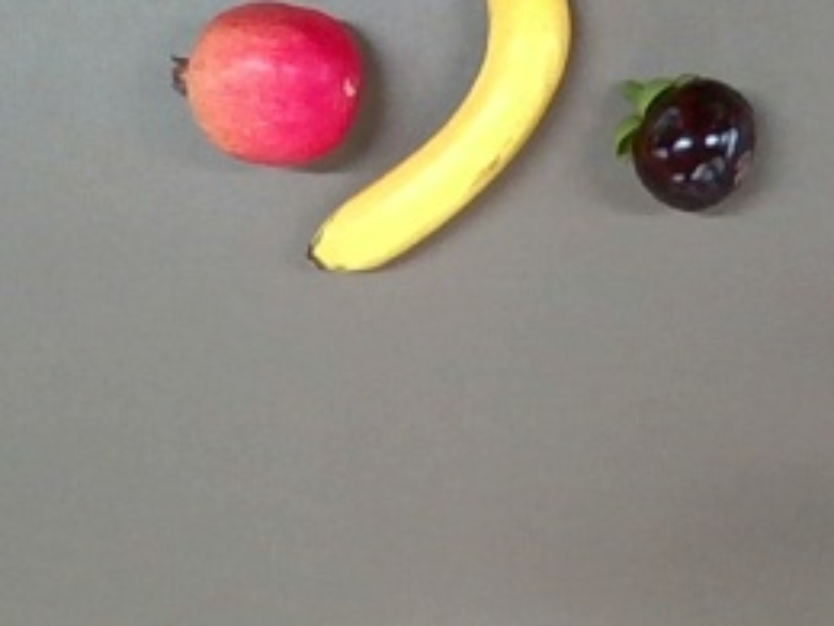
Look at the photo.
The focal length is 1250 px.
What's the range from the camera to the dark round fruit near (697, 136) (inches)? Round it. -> About 22in
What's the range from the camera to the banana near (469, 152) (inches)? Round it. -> About 23in
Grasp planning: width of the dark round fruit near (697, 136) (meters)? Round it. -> About 0.05m
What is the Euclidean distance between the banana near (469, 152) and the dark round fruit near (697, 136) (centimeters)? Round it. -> About 11cm
